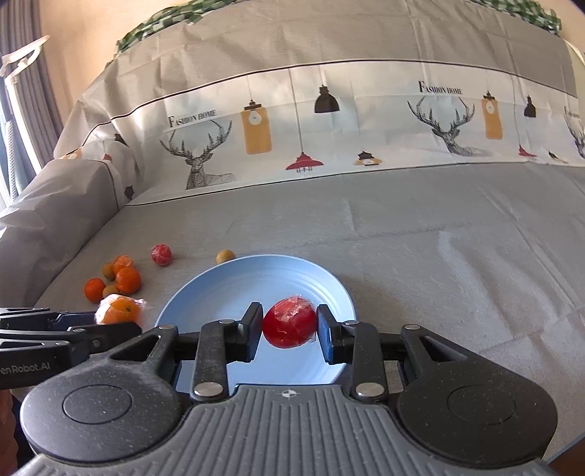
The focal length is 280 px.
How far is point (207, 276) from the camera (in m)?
0.307
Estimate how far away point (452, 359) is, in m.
0.068
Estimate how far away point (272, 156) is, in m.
0.599
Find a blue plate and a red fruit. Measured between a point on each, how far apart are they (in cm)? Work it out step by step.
Blue plate: at (222, 293), depth ≈ 30.4 cm
Red fruit: at (161, 255), depth ≈ 36.8 cm
Offset in the image plane ≈ 11.6 cm
Depth offset = 36.8 - 30.4 = 6.4 cm
Straight-line distance = √(offset in the image plane² + depth offset²) = √(11.6² + 6.4²) = 13.2 cm
